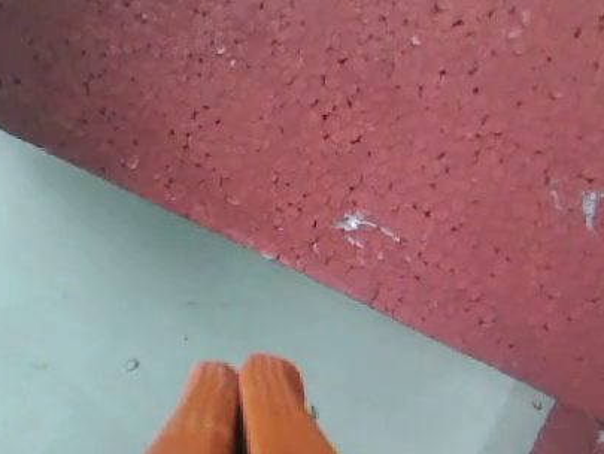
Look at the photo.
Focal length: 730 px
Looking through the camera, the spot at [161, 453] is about 9 cm away.
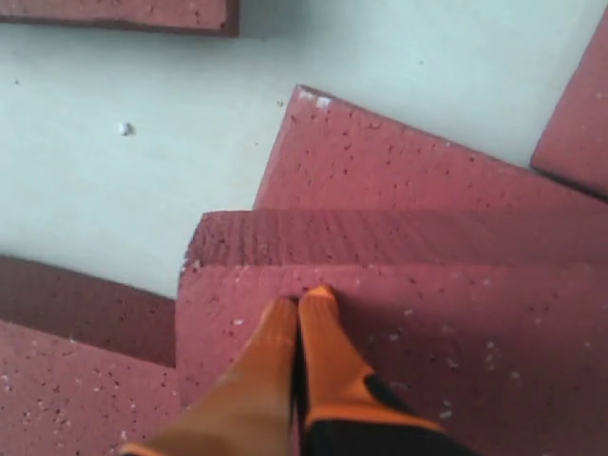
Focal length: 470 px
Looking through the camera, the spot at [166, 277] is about 23 cm away.
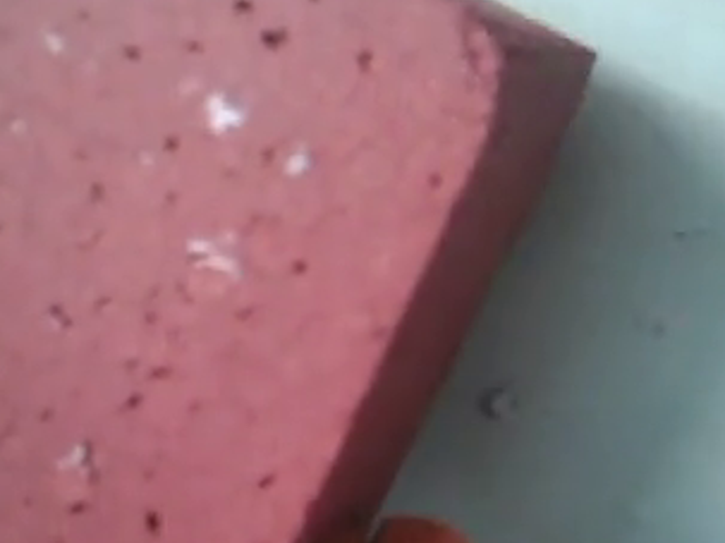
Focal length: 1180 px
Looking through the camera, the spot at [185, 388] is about 10 cm away.
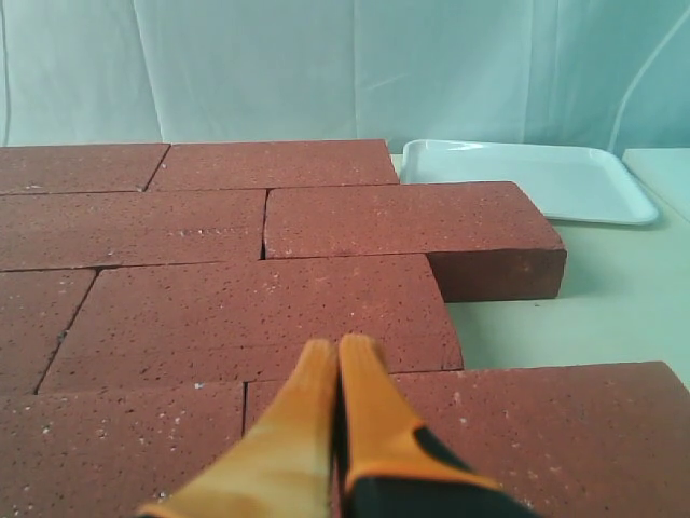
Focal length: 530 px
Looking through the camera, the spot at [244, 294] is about 36 cm away.
